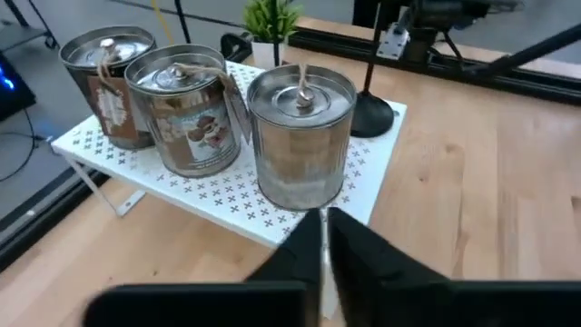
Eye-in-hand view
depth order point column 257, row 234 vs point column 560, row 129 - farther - Point column 560, row 129
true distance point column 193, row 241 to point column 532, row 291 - 0.383 metres
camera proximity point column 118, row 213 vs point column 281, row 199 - Point column 281, row 199
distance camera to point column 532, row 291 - 0.034 metres
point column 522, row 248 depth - 0.363 metres
